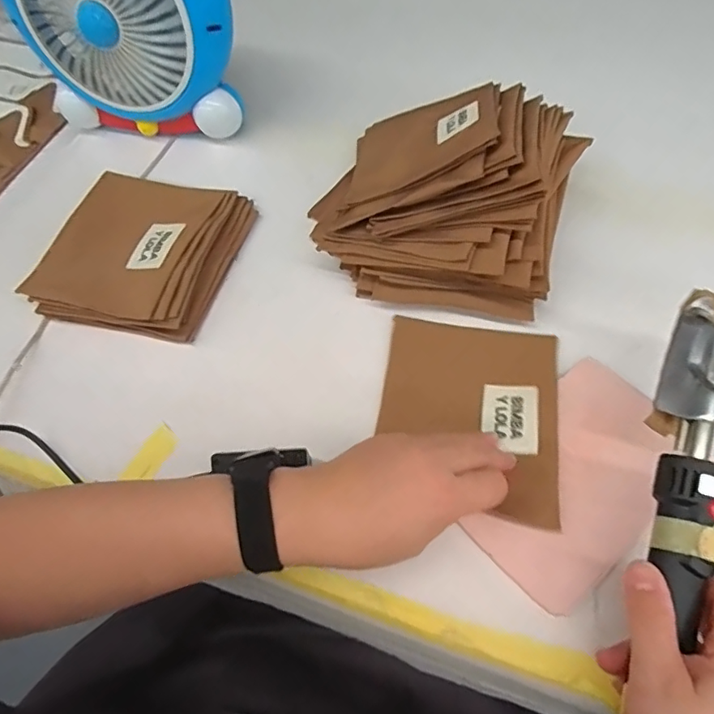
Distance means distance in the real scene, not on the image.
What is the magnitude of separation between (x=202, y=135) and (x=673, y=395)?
55.2cm

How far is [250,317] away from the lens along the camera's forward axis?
485 mm

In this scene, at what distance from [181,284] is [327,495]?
0.861ft

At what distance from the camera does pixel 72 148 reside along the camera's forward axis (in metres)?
0.64

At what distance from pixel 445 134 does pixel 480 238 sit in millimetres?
134

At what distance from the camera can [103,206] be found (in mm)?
539

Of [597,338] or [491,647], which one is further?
[597,338]

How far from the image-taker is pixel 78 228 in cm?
52.1

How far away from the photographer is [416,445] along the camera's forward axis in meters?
0.34

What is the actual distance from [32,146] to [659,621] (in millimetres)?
822

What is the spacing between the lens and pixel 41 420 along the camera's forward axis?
1.441 feet

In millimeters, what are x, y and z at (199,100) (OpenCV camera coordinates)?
(-174, -283, 588)

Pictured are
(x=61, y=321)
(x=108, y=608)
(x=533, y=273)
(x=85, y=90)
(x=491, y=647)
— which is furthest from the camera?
(x=85, y=90)

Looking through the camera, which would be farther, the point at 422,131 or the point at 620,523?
the point at 422,131

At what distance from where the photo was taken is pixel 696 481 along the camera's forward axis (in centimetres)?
30.9

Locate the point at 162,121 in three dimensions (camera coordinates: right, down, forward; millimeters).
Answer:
(-227, -275, 620)

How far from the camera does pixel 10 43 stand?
0.81 meters

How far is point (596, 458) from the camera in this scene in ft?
1.30

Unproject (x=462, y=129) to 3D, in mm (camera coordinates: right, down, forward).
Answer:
(95, -205, 486)

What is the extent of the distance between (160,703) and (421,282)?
0.38m

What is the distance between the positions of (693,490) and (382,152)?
1.303 ft

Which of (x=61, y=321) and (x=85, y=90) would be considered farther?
(x=85, y=90)

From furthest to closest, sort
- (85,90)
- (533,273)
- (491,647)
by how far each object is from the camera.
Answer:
1. (85,90)
2. (533,273)
3. (491,647)
